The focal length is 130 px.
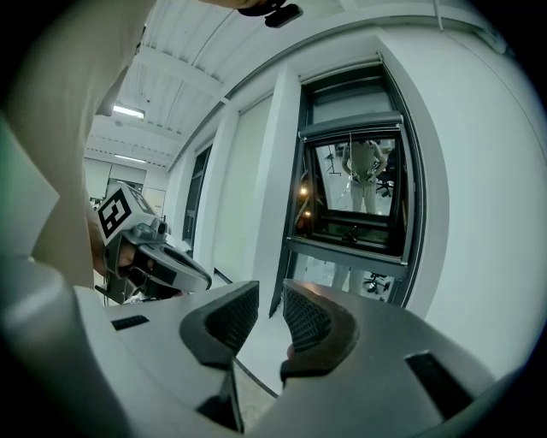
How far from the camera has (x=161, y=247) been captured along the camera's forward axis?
15.8cm

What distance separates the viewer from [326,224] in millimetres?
1347

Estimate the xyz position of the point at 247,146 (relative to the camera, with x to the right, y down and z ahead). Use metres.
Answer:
(-0.243, -0.715, 1.223)

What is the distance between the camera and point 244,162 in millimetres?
1213

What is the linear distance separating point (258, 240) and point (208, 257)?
99.2 centimetres

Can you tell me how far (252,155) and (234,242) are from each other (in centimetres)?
83.4

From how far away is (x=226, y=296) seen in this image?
0.256ft

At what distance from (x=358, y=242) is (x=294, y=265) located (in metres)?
0.557

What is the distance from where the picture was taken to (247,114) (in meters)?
1.362

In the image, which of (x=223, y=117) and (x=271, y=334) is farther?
(x=223, y=117)

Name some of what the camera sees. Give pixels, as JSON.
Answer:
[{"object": "window", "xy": [358, 190]}]

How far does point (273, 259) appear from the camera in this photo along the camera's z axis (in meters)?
0.822

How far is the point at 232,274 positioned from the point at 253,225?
70.3 centimetres

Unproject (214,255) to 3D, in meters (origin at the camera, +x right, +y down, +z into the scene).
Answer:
(-0.642, 0.448, 1.378)

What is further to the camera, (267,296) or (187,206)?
(187,206)

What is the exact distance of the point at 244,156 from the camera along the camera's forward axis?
4.046 ft

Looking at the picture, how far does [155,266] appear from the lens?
0.121 meters

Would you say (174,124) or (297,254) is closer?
(297,254)
